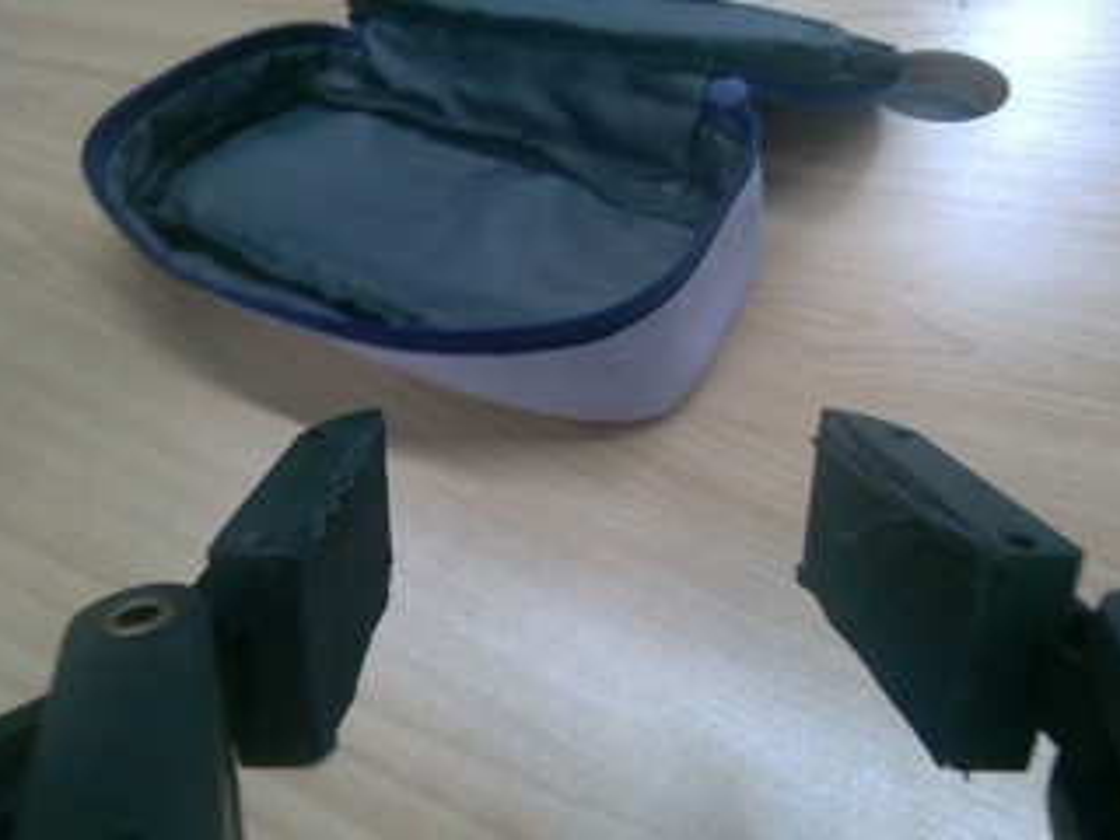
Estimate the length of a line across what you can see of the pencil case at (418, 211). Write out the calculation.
True size ≈ 20.0 cm
Edges: (106, 211), (761, 211)
Apparent size = 761 - 106 = 655 px
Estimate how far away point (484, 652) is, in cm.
17.5
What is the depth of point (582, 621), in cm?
17.7
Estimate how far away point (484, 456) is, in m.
0.207
